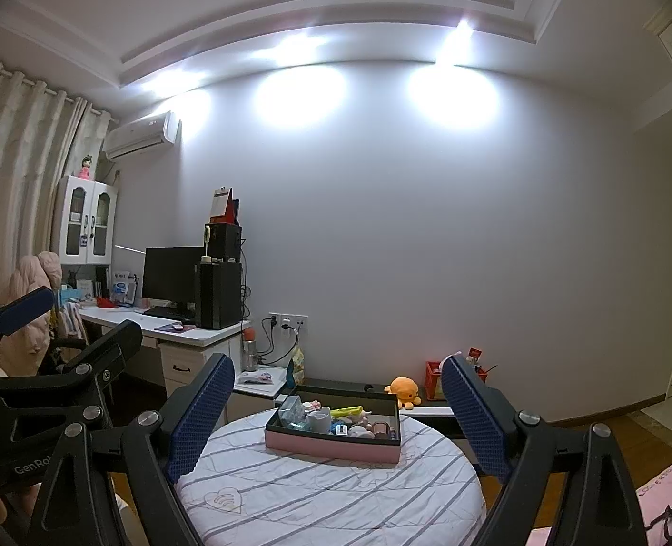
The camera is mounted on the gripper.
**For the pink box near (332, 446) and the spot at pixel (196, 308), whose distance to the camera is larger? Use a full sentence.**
In this photo, of the pink box near (332, 446) and the spot at pixel (196, 308), the more distant one is the spot at pixel (196, 308).

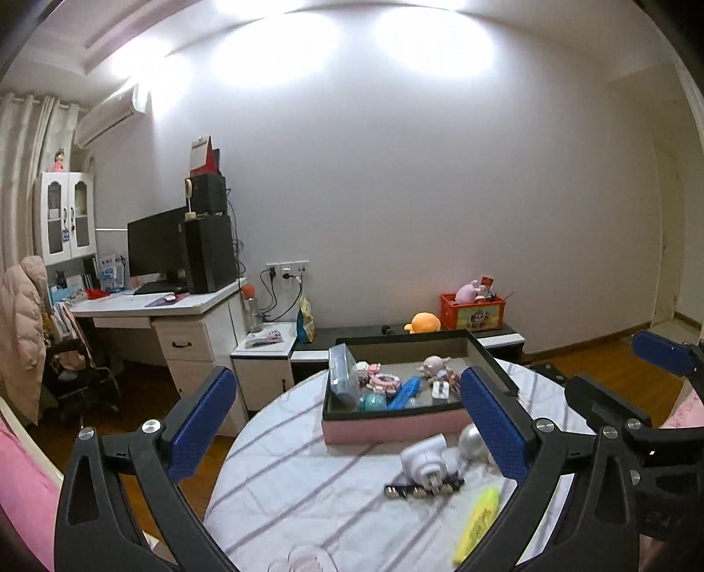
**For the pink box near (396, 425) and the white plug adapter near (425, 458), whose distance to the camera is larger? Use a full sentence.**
In this photo, of the pink box near (396, 425) and the white plug adapter near (425, 458), the more distant one is the pink box.

